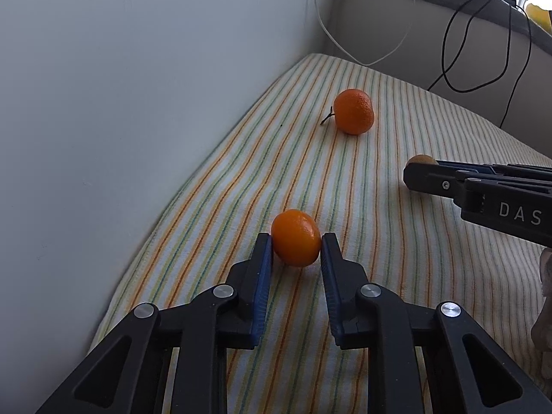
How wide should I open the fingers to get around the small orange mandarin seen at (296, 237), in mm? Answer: 22 millimeters
